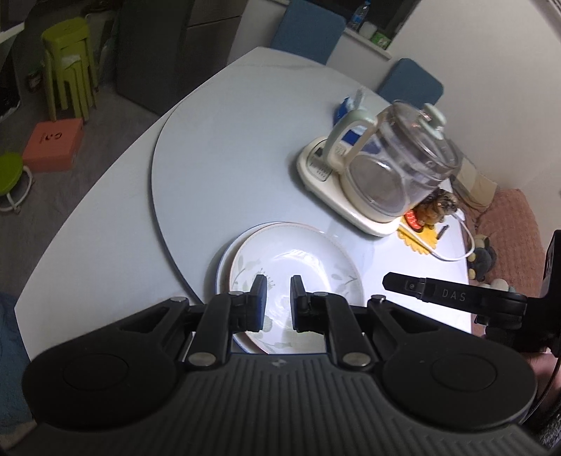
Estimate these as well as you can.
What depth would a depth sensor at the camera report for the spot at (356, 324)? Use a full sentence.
The camera sees the spot at (356, 324) at a depth of 80 mm.
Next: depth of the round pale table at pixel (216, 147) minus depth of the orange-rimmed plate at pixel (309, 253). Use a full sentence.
With the orange-rimmed plate at pixel (309, 253) set to zero depth, the round pale table at pixel (216, 147) sits at 96 mm.
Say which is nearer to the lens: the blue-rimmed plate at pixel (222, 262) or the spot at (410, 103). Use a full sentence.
Of the two, the blue-rimmed plate at pixel (222, 262) and the spot at (410, 103), the one nearest the camera is the blue-rimmed plate at pixel (222, 262).
